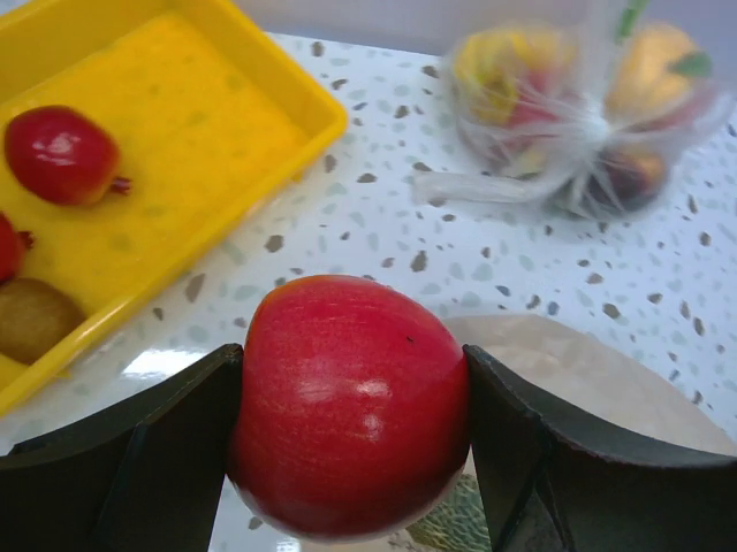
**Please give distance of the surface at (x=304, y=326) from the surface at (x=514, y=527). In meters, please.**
Roughly 0.067 m

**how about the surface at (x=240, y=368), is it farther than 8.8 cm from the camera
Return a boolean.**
True

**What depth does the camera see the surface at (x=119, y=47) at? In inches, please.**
Roughly 16.9 in

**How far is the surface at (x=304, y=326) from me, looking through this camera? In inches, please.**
Roughly 4.6 in

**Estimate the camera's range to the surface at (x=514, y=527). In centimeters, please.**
Roughly 9.4 cm

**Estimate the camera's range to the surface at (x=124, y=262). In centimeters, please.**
Roughly 37.9 cm

